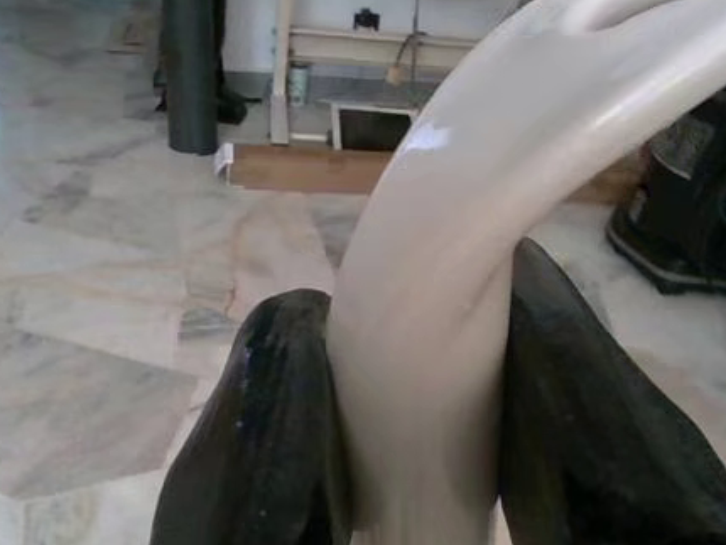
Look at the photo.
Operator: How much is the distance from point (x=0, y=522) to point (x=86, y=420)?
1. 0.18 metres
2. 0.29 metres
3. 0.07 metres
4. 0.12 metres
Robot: 1. 0.18 metres
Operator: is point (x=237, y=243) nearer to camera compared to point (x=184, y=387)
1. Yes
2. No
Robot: 2. No
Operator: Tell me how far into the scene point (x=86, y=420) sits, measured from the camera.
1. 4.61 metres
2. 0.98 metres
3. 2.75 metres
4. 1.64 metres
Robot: 2. 0.98 metres
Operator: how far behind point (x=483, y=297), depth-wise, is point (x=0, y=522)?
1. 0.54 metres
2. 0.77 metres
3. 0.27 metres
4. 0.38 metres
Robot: 2. 0.77 metres
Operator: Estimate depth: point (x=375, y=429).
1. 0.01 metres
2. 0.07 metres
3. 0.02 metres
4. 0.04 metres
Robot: 2. 0.07 metres
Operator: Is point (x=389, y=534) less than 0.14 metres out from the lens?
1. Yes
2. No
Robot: 1. Yes
